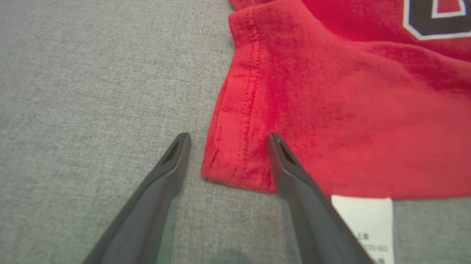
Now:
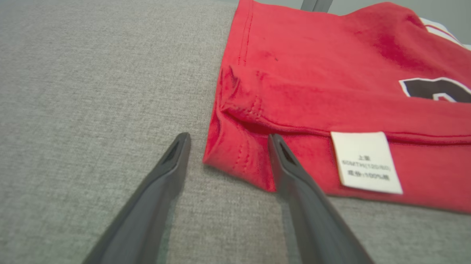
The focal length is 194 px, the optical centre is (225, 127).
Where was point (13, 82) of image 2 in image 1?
[92, 3]
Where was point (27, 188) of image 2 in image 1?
[126, 57]
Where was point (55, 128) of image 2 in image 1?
[135, 27]
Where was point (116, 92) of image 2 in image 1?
[173, 8]
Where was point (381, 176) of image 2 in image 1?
moved
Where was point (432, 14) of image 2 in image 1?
out of view
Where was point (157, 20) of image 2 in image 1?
out of view
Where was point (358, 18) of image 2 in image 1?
out of view
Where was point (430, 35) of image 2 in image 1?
out of view
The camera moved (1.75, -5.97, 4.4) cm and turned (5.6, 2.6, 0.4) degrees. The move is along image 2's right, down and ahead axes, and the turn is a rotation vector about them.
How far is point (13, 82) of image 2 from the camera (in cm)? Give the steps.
Match in image 1: (92, 3)
Lens distortion: too large to triangulate
Estimated depth: about 11.8 cm
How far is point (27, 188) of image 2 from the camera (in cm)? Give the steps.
Match in image 1: (126, 57)
Lens distortion: too large to triangulate
Estimated depth: about 8.0 cm
